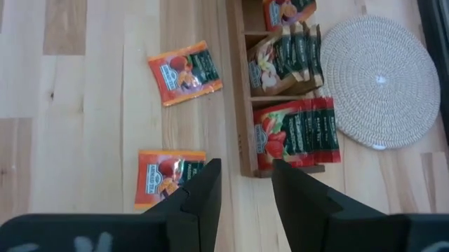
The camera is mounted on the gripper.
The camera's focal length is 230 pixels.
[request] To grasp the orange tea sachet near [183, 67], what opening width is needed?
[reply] approx. 7.3 cm
